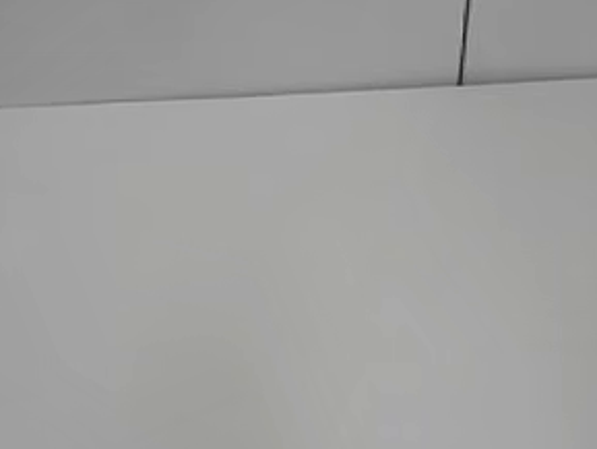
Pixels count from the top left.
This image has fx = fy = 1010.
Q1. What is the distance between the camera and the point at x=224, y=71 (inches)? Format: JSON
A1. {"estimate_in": 30.0}

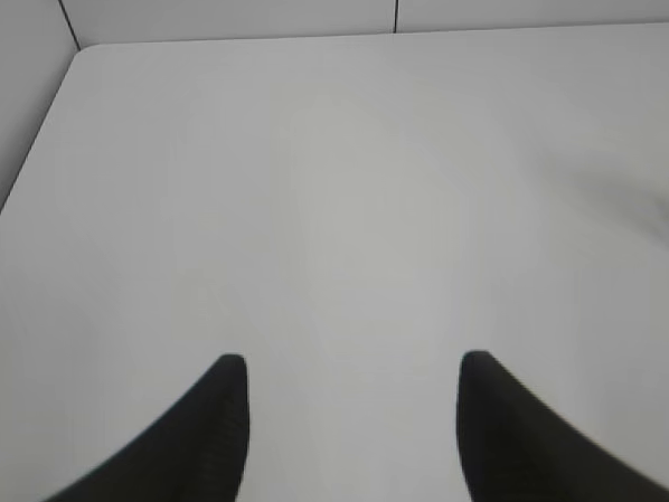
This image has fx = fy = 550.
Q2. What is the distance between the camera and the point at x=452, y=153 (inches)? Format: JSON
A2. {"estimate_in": 21.3}

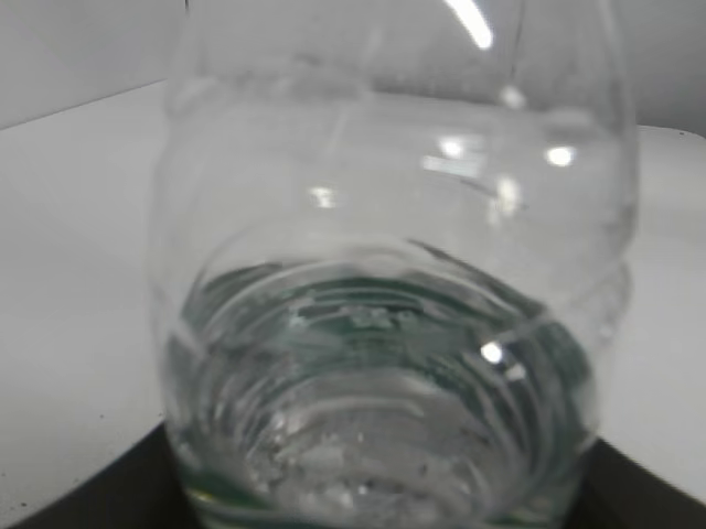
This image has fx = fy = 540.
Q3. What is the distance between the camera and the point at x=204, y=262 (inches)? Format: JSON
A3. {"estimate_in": 11.0}

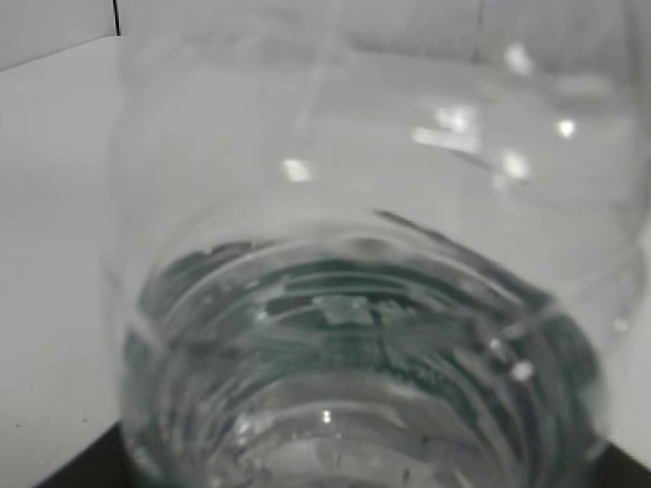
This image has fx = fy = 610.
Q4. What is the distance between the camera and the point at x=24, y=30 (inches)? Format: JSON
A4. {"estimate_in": 19.5}

